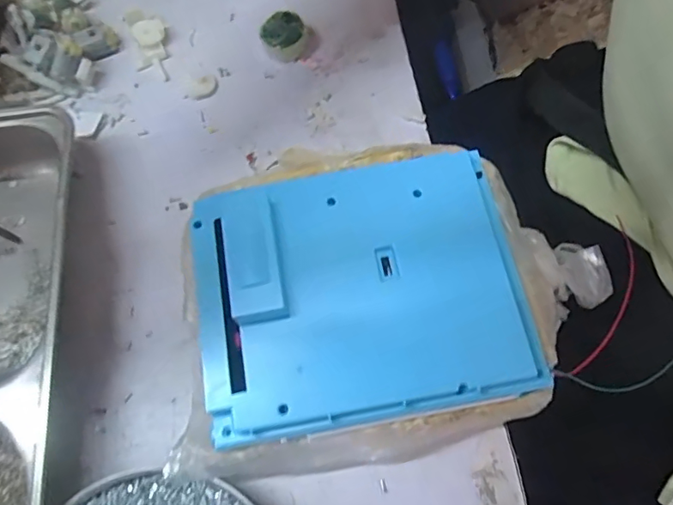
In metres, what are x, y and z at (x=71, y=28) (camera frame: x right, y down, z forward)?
(-0.190, -0.160, 0.366)

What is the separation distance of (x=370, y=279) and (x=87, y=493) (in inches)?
6.84

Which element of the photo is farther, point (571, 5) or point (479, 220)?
point (571, 5)

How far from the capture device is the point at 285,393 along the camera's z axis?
23.0 centimetres

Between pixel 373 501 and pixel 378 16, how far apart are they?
0.331 metres

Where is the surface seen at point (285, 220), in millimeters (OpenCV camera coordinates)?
(-26, -16, 257)

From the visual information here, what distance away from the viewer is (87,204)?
1.085 feet

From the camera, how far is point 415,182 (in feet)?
0.868

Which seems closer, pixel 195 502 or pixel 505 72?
pixel 195 502

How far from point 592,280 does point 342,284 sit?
132 millimetres

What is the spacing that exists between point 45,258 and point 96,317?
0.053 metres

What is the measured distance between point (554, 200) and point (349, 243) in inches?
8.36

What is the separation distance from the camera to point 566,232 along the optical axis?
15.46 inches

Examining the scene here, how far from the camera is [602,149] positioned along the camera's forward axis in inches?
13.01

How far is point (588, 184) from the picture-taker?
0.346 metres

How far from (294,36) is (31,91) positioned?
188mm

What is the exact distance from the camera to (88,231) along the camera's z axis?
0.325m

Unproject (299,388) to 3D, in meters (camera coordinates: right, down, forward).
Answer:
(-0.017, 0.061, 0.230)

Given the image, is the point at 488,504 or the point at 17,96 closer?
the point at 488,504

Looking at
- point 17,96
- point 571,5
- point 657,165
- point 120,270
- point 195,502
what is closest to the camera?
point 657,165

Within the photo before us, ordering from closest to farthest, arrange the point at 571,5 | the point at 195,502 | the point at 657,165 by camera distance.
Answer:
the point at 657,165
the point at 195,502
the point at 571,5

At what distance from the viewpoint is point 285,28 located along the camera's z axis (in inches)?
14.15

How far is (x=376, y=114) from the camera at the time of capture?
34.8cm
